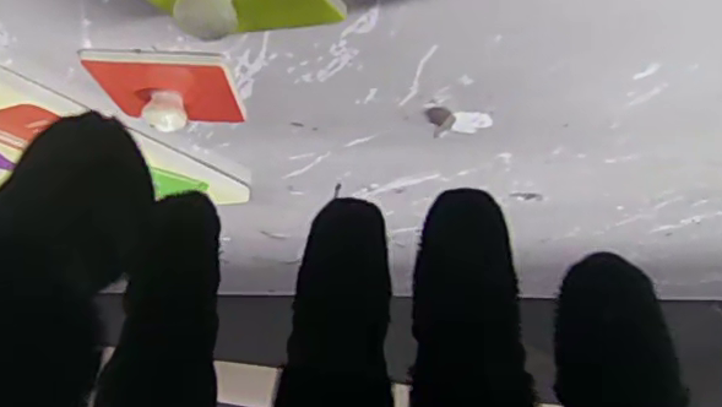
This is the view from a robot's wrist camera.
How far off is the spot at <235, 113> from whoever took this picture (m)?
about 0.215 m
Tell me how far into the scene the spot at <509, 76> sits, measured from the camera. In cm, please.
about 19.1 cm
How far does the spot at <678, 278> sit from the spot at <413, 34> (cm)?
about 33.1 cm
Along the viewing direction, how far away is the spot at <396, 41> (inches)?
about 6.8 in
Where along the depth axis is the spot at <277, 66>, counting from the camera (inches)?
about 7.4 in
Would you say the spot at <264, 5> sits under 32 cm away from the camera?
yes
